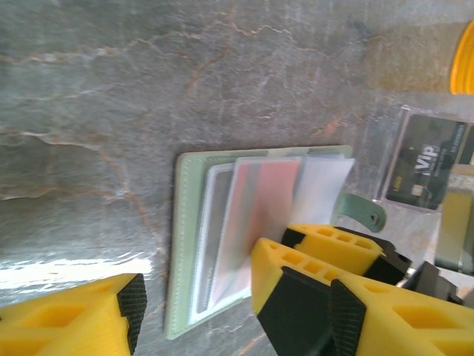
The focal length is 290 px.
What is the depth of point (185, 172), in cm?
13.7
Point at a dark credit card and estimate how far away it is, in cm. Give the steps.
Location: (432, 141)
Edge pixels: (414, 205), (439, 118)
Size in the image = √((439 - 414)² + (205 - 118)²) = 91 px
True size ≈ 9.1 cm
Distance from the camera = focal length × true size / size in the image = 290 × 9.1 / 91 = 29.0 cm
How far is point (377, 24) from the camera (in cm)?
21.6
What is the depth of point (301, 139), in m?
0.193
